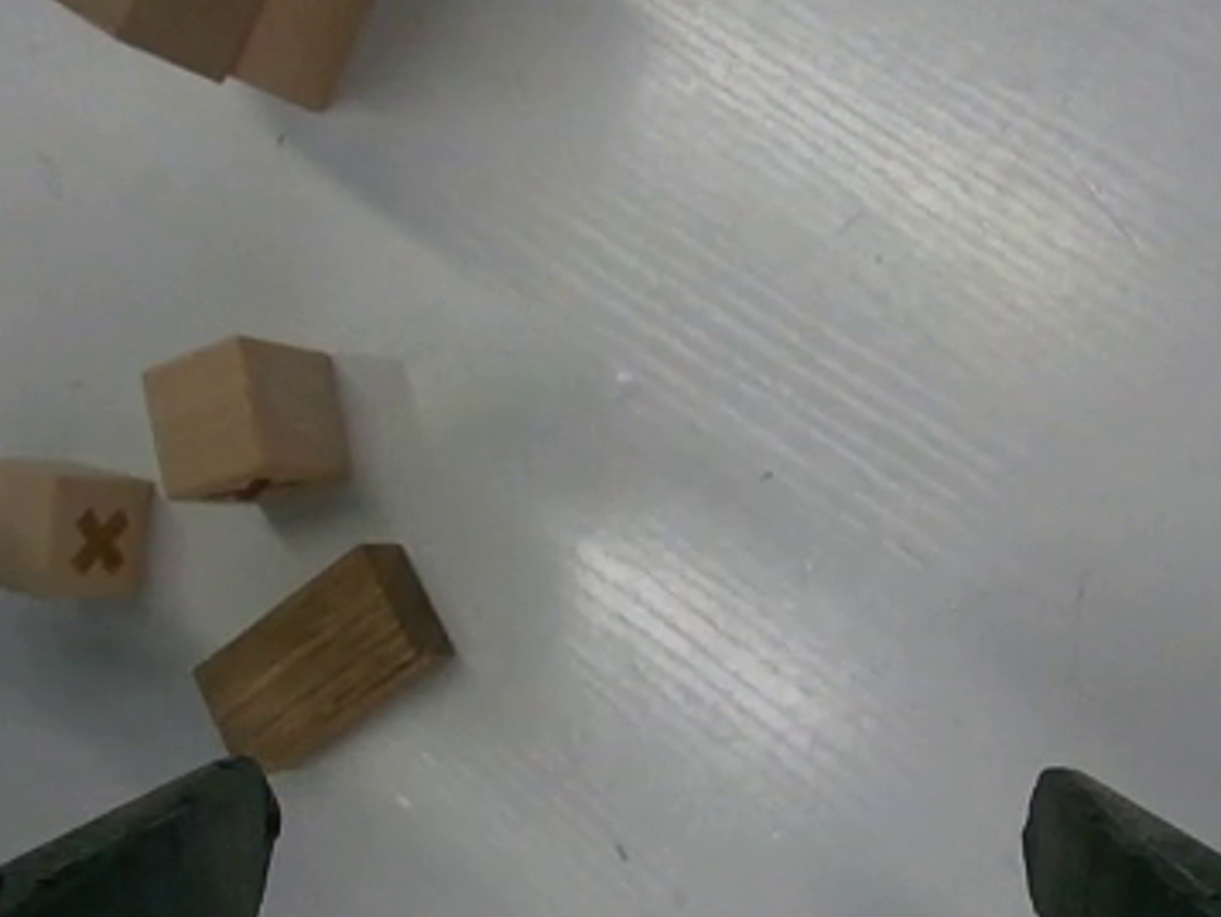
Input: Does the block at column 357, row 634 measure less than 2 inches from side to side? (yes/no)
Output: yes
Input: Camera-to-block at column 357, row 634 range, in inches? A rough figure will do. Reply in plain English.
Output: Maybe 12 inches.
